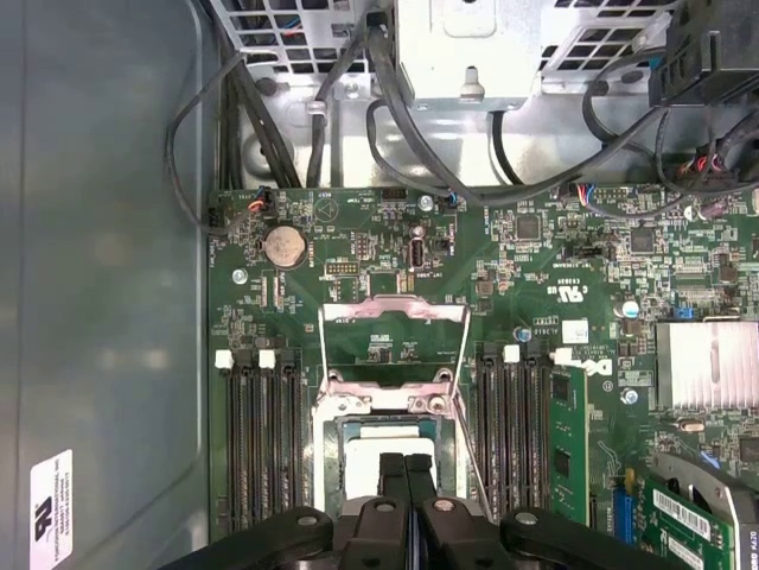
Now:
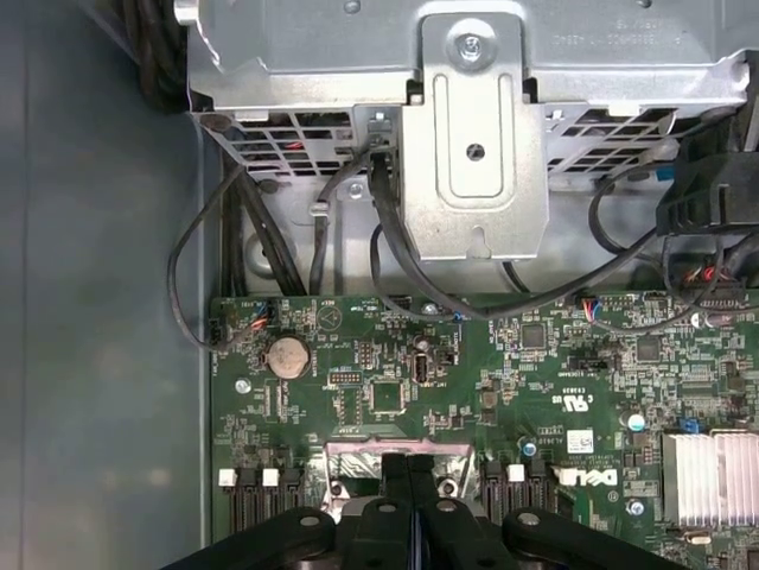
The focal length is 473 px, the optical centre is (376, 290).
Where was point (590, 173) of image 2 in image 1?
[583, 72]
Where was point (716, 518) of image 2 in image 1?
[709, 403]
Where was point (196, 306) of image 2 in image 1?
[194, 195]
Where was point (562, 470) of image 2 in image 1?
[557, 351]
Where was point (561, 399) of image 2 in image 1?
[556, 290]
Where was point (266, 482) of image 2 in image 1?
[262, 363]
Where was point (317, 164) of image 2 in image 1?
[314, 53]
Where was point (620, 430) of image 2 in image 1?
[615, 320]
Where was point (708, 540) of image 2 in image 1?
[701, 428]
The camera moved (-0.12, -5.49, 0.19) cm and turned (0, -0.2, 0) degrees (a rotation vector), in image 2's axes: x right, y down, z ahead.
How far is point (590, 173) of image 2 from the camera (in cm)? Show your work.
Same point in image 1: (583, 72)
Lens distortion: small
With the camera's turn undone = (583, 72) rotated by (0, 0.2, 0) degrees = (585, 72)
Disparity in y = 72 - 173 = -101 px
Pixels from centre = 72 - 290 = -218 px
Depth = (focal length × move down - pixels from centre × move ahead) / disparity = (473 × (-5.49) - (-218) × 0.19) / (-101) = (-2596.77 - (-41.42)) / (-101) = -2555.35 / (-101) = 25.3 cm
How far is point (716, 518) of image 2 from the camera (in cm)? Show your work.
Same point in image 1: (709, 403)
Lens distortion: small
With the camera's turn undone = (709, 403) rotated by (0, 0.2, 0) degrees = (711, 403)
Disparity in y = 403 - 518 = -115 px
Pixels from centre = 403 - 290 = 113 px
Depth = (focal length × move down - pixels from centre × move ahead) / disparity = (473 × (-5.49) - 113 × 0.19) / (-115) = (-2596.77 - 21.47) / (-115) = -2618.24 / (-115) = 22.8 cm
